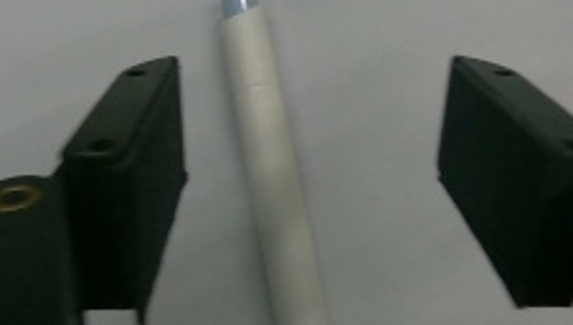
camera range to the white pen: 14 cm
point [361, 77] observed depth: 16 cm
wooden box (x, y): not in frame
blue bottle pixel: no blue bottle visible
